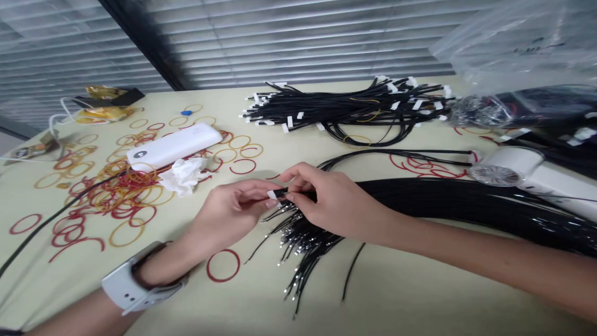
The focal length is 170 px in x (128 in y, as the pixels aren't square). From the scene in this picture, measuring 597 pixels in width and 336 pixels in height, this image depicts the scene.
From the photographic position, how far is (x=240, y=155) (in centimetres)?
27.8

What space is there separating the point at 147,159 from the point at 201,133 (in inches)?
3.84

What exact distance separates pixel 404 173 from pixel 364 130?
12.0cm

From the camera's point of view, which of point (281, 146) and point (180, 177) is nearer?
point (180, 177)

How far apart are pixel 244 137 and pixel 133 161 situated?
0.597 feet

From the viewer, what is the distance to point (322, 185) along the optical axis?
0.507 ft

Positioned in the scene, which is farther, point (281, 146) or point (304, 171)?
point (281, 146)

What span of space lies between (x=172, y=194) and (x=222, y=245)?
0.152m

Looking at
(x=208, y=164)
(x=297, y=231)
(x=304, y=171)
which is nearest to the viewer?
(x=304, y=171)

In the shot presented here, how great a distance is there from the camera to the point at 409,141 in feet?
0.919

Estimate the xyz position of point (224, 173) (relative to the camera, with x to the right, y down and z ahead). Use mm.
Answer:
(-118, 12, 256)

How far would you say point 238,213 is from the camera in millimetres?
166

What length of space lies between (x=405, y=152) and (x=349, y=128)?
0.103m

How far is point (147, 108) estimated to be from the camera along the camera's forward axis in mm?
399

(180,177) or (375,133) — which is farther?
(375,133)

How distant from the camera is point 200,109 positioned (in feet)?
1.245

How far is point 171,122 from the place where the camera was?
0.353 metres

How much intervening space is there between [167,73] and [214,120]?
0.851ft

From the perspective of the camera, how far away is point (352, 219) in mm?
149

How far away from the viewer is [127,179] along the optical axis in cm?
24.6

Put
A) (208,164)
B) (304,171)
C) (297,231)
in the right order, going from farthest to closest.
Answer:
(208,164)
(297,231)
(304,171)

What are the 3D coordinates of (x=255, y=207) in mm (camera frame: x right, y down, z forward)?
(-49, 59, 187)

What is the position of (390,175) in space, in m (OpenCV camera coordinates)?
(0.123, 0.013, 0.240)
